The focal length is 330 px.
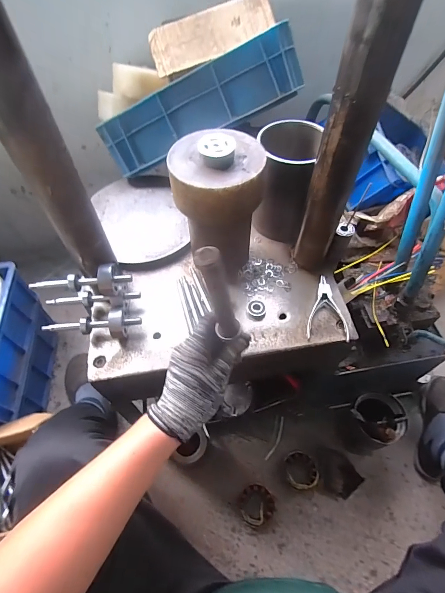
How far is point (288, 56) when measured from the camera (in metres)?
0.623

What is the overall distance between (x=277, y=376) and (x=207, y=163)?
0.617m

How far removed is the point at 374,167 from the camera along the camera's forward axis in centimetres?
75.4

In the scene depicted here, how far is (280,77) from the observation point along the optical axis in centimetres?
63.6

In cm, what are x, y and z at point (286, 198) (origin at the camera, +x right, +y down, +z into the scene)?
(11.6, -17.7, 59.0)

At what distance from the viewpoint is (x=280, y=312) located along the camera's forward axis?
588mm

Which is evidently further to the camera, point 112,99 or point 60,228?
point 112,99

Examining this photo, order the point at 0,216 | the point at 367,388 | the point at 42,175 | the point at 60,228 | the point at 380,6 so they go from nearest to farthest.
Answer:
1. the point at 380,6
2. the point at 42,175
3. the point at 60,228
4. the point at 367,388
5. the point at 0,216

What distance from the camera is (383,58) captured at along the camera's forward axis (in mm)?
353

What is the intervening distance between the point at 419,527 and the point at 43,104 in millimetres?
1076

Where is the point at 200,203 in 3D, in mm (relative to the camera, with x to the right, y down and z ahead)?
(-32, -134, 471)

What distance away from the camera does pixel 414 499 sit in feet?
2.614

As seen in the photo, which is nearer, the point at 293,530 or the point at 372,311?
the point at 372,311

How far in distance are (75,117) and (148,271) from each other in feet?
1.877

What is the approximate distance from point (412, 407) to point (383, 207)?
0.565m

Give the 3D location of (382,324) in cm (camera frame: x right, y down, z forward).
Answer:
(33.0, 5.8, 67.5)

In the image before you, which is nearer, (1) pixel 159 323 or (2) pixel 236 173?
(2) pixel 236 173

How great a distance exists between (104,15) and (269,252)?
66.6 centimetres

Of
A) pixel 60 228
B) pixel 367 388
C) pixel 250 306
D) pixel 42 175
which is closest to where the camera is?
pixel 42 175

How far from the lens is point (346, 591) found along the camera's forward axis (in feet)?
2.307

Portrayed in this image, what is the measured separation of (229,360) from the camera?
397mm

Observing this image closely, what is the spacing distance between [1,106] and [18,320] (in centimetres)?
65.5

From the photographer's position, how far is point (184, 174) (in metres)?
0.468
